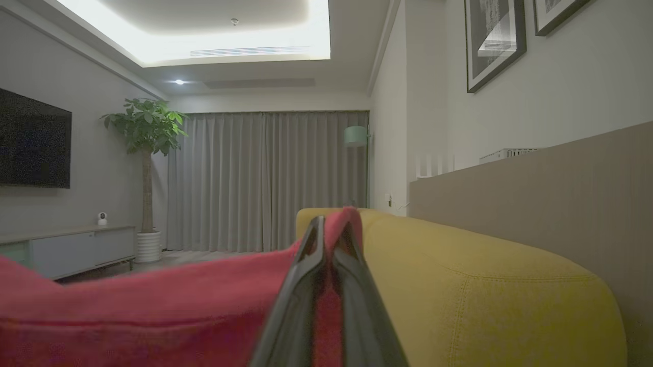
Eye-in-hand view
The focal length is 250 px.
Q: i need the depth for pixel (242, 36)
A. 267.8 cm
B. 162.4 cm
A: A
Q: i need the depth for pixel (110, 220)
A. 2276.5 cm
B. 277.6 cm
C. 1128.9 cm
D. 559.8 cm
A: B
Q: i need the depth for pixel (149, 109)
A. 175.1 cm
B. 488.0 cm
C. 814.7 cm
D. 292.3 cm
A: D
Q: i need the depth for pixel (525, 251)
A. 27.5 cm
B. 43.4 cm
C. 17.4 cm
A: B
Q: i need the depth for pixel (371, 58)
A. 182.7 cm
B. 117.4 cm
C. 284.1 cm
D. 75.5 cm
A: C
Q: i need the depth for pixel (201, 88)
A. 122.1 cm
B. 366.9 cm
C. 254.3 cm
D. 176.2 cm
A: B
